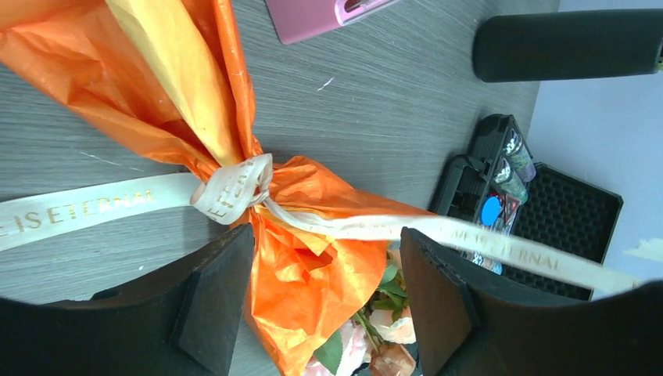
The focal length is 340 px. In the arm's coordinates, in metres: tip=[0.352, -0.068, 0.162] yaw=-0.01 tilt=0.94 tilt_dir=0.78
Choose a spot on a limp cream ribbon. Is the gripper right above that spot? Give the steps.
Limp cream ribbon: pixel (44, 215)
Where the gripper would land: (250, 201)
Offset right in the image ≈ -0.086 m
Offset up in the image ≈ -0.009 m
Image right, in the arm's axes = (cos(yaw), sin(yaw)) = (cos(-0.01), sin(-0.01)) = (1.000, -0.010)
Image up, in the arm's axes = (-sin(yaw), cos(yaw)) = (0.010, 1.000)
Move = offset right * image right + offset up * image up = -0.086 * (1.000, -0.010) + (-0.009) * (0.010, 1.000) = (-0.086, -0.008) m
Goal = tip + move = (0.352, -0.068) + (-0.086, -0.008) = (0.266, -0.076) m
Distance to move = sqrt((-0.086)^2 + (-0.008)^2) = 0.086 m
Lined up (within 0.02 m)? 0.086 >= 0.02, so no
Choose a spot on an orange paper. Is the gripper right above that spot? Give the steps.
Orange paper: pixel (77, 46)
Where the gripper would land: (250, 201)
Offset right in the image ≈ -0.061 m
Offset up in the image ≈ 0.082 m
Image right, in the arm's axes = (cos(yaw), sin(yaw)) = (cos(-0.01), sin(-0.01)) = (1.000, -0.010)
Image up, in the arm's axes = (-sin(yaw), cos(yaw)) = (0.010, 1.000)
Move = offset right * image right + offset up * image up = -0.061 * (1.000, -0.010) + 0.082 * (0.010, 1.000) = (-0.060, 0.083) m
Goal = tip + move = (0.352, -0.068) + (-0.060, 0.083) = (0.292, 0.015) m
Distance to move = sqrt((-0.060)^2 + 0.083^2) = 0.102 m
Lined up (within 0.02 m)? 0.102 >= 0.02, so no
